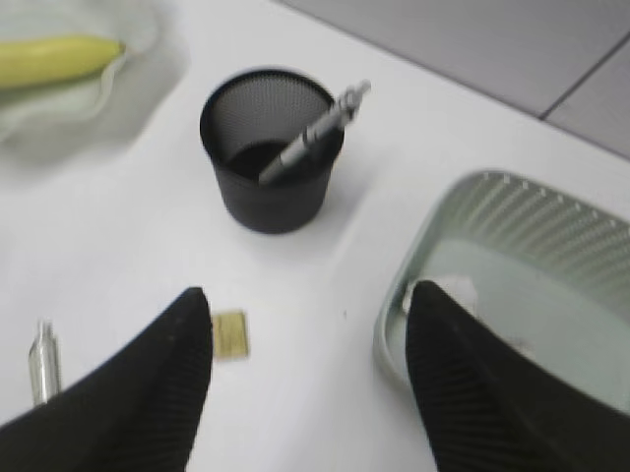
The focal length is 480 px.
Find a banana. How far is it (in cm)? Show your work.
Pixel: (62, 58)
Endpoints: (58, 36), (63, 80)
Size in the image = √((63 − 58)² + (80 − 36)²) = 44 px
True size ≈ 3.2 cm
Depth = focal length × true size / size in the image = 480 × 3.2 / 44 = 34.9 cm
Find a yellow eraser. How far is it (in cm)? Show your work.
Pixel: (230, 343)
Endpoints: (228, 311), (231, 358)
Size in the image = √((231 − 228)² + (358 − 311)²) = 47 px
True size ≈ 3.0 cm
Depth = focal length × true size / size in the image = 480 × 3.0 / 47 = 30.6 cm
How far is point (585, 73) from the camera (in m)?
0.35
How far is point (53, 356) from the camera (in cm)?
31.4
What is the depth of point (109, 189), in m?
0.35
